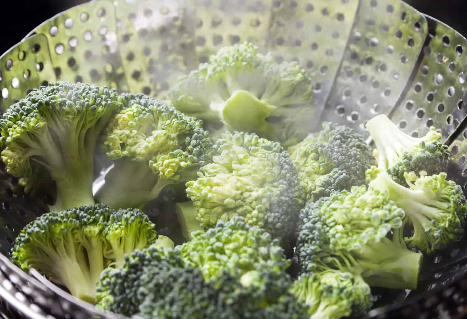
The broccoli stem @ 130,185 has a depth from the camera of 28.0 centimetres.
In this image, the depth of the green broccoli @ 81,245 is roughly 25.5 centimetres.
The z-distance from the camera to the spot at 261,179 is 25.8 centimetres.
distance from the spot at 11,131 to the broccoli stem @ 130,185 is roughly 5.1 centimetres
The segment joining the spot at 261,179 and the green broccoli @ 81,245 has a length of 7.1 centimetres.
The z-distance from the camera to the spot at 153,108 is 27.9 centimetres.
